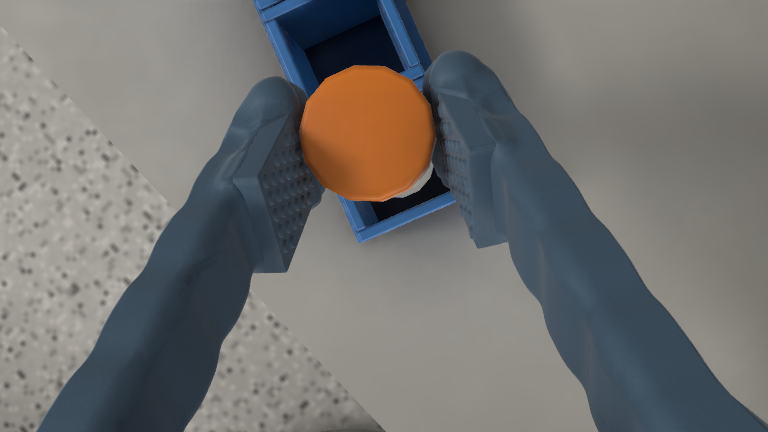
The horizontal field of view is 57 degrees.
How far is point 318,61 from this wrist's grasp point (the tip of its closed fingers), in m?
0.116

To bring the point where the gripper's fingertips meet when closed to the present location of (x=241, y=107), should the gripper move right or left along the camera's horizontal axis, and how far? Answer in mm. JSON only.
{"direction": "left", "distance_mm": 30}

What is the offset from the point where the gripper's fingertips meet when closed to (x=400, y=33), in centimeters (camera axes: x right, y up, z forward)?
(0.8, 3.7, 5.4)

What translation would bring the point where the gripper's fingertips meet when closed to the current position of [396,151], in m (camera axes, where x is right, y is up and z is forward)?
(0.006, -0.008, -0.019)

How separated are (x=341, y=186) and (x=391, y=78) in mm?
26

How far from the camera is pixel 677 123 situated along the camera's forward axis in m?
0.275

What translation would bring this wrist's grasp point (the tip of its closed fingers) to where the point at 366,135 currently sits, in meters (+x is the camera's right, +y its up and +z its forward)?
(-0.001, -0.005, -0.019)

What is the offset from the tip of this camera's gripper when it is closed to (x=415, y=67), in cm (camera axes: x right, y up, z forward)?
(1.3, 2.6, 5.4)

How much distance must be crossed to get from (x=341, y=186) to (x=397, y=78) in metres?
0.027

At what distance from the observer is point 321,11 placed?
0.806 feet

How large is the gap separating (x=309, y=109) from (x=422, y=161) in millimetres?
28

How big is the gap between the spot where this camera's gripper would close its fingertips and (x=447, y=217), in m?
0.113

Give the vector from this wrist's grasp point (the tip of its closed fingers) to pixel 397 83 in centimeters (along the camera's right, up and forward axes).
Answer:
(0.6, 0.7, -2.0)

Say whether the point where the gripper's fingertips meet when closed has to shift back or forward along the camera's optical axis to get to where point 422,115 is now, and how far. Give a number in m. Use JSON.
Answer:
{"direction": "back", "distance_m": 0.020}

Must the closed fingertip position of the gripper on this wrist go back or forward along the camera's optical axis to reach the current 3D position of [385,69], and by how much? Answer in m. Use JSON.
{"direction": "back", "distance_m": 0.019}

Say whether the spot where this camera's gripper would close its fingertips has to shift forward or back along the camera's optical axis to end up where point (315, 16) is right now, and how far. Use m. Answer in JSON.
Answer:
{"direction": "forward", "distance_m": 0.073}

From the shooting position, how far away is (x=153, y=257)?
0.411 ft

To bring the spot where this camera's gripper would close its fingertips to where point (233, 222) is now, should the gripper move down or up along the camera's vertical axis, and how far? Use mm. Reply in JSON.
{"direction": "down", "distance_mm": 24}

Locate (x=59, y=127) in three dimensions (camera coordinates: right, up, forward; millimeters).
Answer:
(-567, 155, 1229)

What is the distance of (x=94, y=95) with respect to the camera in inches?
11.54
